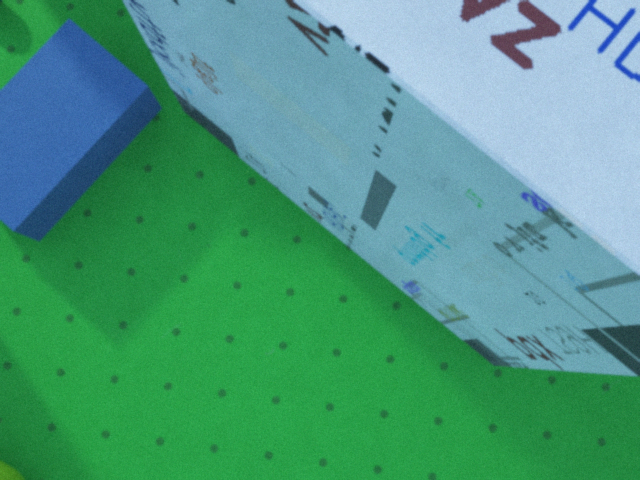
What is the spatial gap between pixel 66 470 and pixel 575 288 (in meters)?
0.241

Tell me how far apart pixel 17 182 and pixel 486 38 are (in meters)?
0.230

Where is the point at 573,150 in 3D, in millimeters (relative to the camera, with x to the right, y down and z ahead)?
(40, -14, 132)

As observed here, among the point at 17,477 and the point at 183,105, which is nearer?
the point at 17,477

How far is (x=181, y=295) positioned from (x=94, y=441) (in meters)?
0.067

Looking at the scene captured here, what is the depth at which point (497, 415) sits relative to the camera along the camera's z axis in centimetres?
33.4

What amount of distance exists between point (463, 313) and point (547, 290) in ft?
0.339

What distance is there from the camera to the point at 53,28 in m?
0.355

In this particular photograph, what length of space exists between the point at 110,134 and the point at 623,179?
0.770 ft

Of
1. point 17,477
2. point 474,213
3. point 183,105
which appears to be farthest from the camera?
point 183,105

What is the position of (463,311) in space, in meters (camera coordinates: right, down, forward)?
(0.048, 0.024, 0.277)

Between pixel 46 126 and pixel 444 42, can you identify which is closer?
pixel 444 42

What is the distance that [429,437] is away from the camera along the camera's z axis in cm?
33.3

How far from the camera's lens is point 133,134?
34.5cm

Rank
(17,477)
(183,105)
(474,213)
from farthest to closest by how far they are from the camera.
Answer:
(183,105), (17,477), (474,213)

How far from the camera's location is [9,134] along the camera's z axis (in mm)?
319

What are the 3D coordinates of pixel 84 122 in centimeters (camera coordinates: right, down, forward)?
(-9.1, -4.5, 31.9)

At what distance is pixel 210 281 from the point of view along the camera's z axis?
341mm

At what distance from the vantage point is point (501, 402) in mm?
335

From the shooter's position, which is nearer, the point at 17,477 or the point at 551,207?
the point at 551,207

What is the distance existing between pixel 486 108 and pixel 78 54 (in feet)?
0.756

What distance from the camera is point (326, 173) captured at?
242 mm

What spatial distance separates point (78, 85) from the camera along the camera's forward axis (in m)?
0.321
